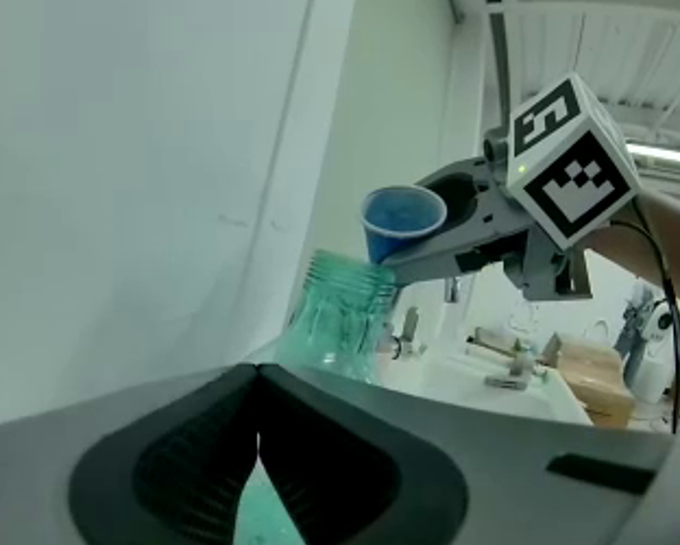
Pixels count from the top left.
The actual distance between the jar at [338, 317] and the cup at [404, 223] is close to 0.110 m.
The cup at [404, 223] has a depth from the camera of 0.285 m.
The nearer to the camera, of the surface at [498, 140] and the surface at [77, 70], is the surface at [77, 70].
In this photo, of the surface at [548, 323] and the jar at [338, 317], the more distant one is the surface at [548, 323].
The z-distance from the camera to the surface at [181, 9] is 0.174 m.
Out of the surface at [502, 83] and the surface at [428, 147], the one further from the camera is the surface at [502, 83].
